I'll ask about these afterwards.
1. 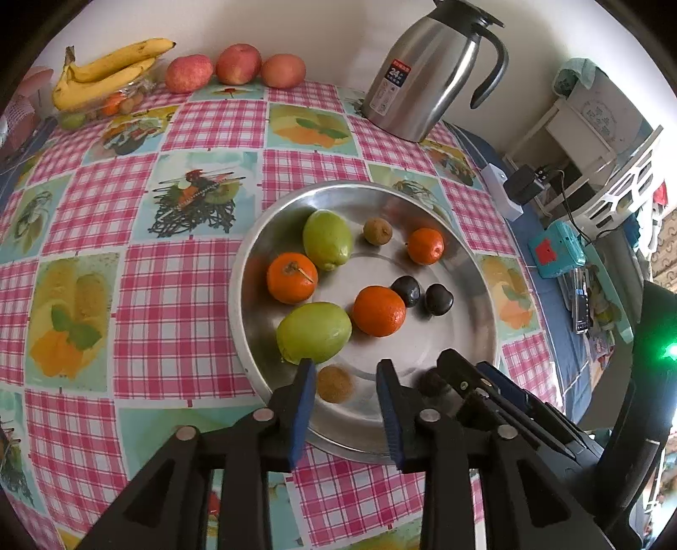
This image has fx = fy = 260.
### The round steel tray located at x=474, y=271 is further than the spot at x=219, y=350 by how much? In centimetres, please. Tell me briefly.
by 7.7 centimeters

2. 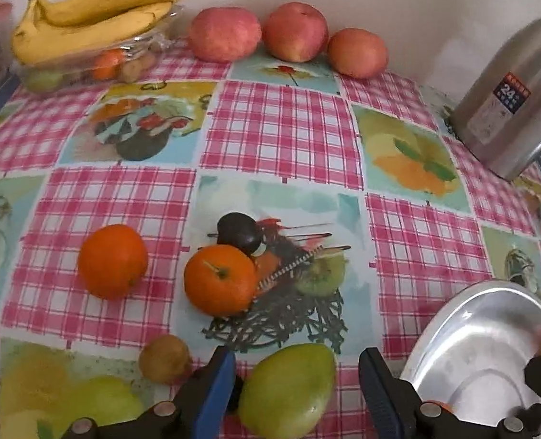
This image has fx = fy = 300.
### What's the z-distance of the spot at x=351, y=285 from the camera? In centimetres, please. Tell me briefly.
17.3 centimeters or so.

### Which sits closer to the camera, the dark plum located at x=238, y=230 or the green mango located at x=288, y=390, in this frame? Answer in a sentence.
That's the green mango.

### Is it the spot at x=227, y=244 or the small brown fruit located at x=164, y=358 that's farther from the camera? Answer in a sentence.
The spot at x=227, y=244 lies farther out.

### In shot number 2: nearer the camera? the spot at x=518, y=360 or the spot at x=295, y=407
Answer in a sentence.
It looks like the spot at x=295, y=407 is nearer.

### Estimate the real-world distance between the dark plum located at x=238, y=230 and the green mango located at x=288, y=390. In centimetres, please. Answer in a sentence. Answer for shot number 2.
That's roughly 8.9 centimeters.

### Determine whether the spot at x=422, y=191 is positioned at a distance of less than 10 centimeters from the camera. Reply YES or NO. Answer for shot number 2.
NO

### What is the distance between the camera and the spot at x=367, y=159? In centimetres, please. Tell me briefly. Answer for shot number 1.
Somewhere near 29.5 centimeters.

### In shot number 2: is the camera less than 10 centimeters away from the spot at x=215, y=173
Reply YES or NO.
NO

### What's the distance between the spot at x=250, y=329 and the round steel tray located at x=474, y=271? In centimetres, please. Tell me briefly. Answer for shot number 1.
About 21.5 centimeters, straight-line.

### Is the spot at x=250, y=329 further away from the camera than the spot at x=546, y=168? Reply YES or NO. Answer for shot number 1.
NO

